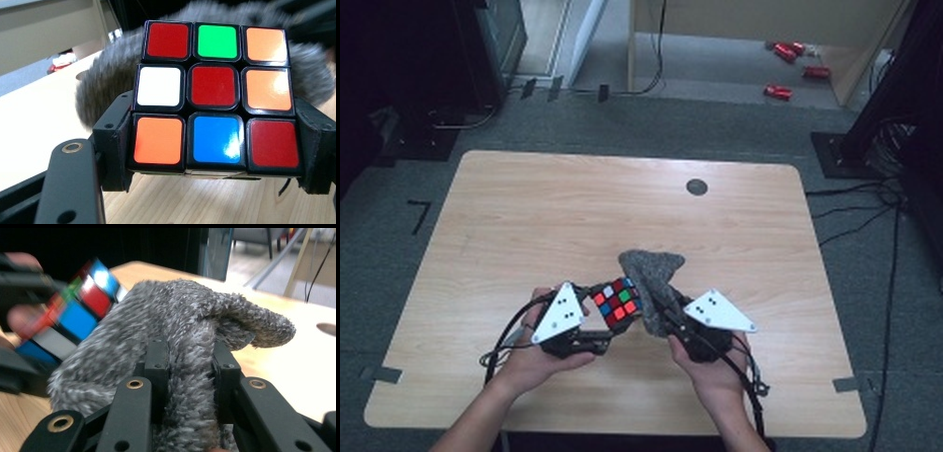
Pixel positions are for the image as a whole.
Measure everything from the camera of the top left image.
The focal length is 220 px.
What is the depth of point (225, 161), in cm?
7.7
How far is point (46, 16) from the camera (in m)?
1.403
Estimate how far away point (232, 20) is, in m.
0.136
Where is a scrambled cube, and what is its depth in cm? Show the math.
Location: (214, 95)
Opposite edges: (134, 96), (293, 105)
Span in the image = √((293 − 134)² + (105 − 96)²) = 159 px
Actual span ≈ 6.3 cm
Distance from the camera = focal length × actual span ÷ span in the image = 220 × 6.3 ÷ 159 = 8.7 cm
